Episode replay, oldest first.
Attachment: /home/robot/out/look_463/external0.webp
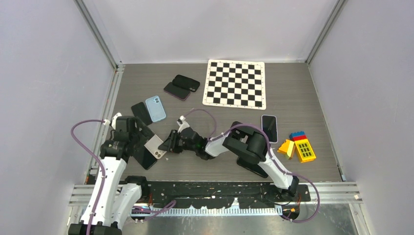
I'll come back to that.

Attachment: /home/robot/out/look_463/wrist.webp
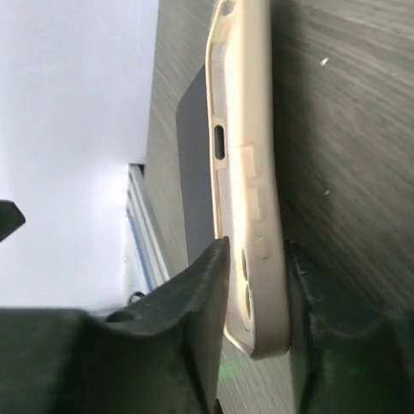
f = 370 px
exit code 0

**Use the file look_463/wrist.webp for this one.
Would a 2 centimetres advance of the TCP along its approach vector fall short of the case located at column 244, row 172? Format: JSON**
{"estimate": false}

